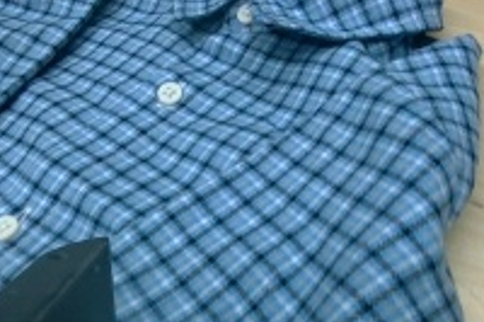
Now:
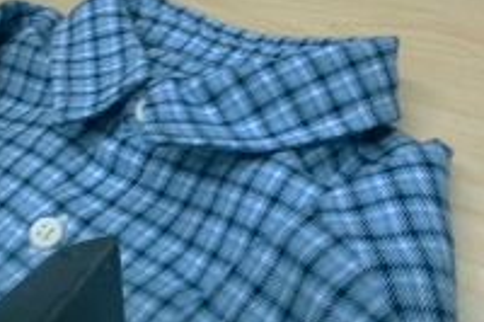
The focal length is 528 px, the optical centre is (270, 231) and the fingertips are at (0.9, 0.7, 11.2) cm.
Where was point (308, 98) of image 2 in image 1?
[375, 4]
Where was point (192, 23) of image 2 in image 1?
out of view
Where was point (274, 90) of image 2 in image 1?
out of view
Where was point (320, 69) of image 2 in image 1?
out of view
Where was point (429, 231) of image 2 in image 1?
[463, 85]
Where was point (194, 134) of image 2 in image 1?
[290, 22]
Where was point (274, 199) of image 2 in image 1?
[347, 70]
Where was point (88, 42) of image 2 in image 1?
out of view
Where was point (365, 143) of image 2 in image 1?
[414, 47]
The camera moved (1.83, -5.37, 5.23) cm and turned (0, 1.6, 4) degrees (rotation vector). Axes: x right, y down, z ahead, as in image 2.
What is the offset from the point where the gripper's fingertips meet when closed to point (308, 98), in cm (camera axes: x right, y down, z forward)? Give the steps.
Same point in image 1: (375, 4)
Lens distortion: small
Without the rotation = (375, 4) rotated by (0, -1.6, -4) degrees = (344, -1)
Disparity in y = -1 - 98 = -99 px
Pixels from centre = -1 - 231 = -232 px
Depth = (focal length * move down - pixels from centre * move ahead) / disparity = (528 * (-5.37) - (-232) * 5.23) / (-99) = (-2835.36 - (-1213.36)) / (-99) = -1622 / (-99) = 16.4 cm
Right of the camera = (x - centre x) * depth / focal length = (308 - 270) * 16.4 / 528 = 1.2 cm
Down from the camera = (y - centre y) * depth / focal length = (98 - 231) * 16.4 / 528 = -4.1 cm
From the fingertips = (right, down, depth) - fingertips = (1.2, -4.1, 16.4) - (0.9, 0.7, 11.2) = (0.3, -4.8, 5.2) cm
Between the fingers? no
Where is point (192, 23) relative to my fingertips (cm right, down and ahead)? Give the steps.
Same point in image 1: out of view, so can't triangulate
Estimated depth ~ 22.3 cm
Right of the camera = (x - centre x) * depth / focal length = (192 - 270) * 22.3 / 528 = -3.3 cm
Down from the camera = (y - centre y) * depth / focal length = (23 - 231) * 22.3 / 528 = -8.8 cm
From the fingertips = (right, down, depth) - fingertips = (-3.3, -8.8, 22.3) - (0.9, 0.7, 11.2) = (-4.2, -9.5, 11.1) cm
Between the fingers? no
